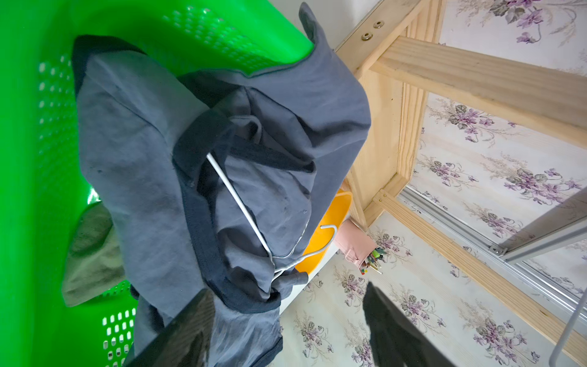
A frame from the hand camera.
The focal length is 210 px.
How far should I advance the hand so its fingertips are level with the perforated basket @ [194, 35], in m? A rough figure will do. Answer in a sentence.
Along the tool axis, the perforated basket @ [194, 35] sits beyond the tool tip by 0.12 m.
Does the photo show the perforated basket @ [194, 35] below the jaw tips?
No.
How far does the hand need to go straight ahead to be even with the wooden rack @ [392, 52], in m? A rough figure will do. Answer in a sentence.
Along the gripper's pointing direction, the wooden rack @ [392, 52] lies ahead of the fingertips by 0.23 m.
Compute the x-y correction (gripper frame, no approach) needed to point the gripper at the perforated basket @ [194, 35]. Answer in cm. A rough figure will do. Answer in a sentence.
To line the gripper up with the perforated basket @ [194, 35] in its own frame, it should move 7 cm left and 11 cm up.
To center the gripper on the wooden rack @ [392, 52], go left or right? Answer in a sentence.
Relative to the end effector, the wooden rack @ [392, 52] falls on the right.
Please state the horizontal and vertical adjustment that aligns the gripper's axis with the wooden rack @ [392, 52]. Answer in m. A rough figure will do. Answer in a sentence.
In gripper coordinates, pointing the fingers straight at the wooden rack @ [392, 52] calls for a shift of 0.13 m right and 0.11 m up.
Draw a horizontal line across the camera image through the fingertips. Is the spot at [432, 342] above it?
No.
